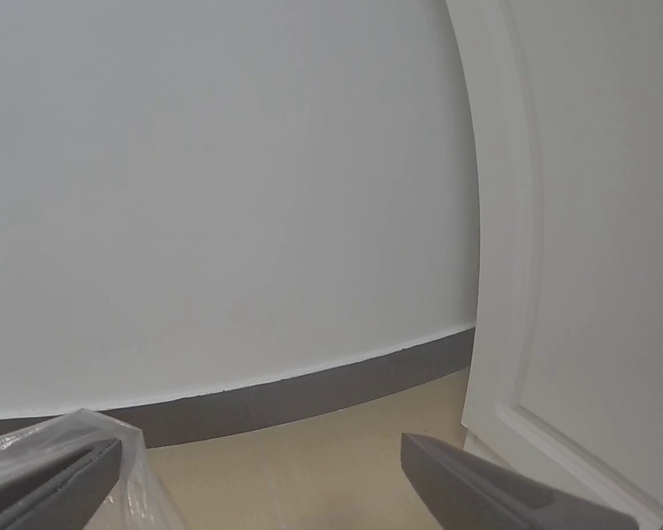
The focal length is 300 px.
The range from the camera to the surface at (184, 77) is 13.7 in.
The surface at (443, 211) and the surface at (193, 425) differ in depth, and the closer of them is the surface at (193, 425).
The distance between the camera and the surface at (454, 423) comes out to 18.2 in.
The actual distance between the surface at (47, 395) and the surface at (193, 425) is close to 10.2 in.
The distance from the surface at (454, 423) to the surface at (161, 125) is 25.3 in.
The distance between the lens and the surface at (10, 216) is 10.6 in.
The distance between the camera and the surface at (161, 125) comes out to 13.6 in.
